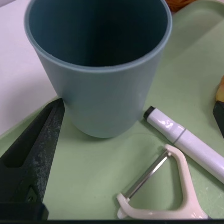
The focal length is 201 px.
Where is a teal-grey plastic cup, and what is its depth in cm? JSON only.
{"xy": [108, 93], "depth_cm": 9.7}
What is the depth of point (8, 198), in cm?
6.2
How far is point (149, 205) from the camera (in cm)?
15.9
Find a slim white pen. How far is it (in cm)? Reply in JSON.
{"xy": [204, 155], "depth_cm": 16.5}
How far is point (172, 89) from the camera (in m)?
0.210
